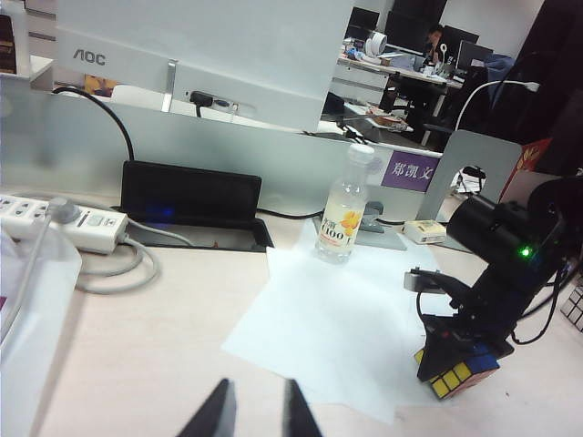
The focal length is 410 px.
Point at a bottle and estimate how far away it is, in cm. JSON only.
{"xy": [349, 193], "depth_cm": 66.3}
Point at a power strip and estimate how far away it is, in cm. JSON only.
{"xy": [96, 231], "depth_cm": 55.6}
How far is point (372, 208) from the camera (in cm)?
83.6
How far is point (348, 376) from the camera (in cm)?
49.6
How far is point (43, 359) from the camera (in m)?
0.396
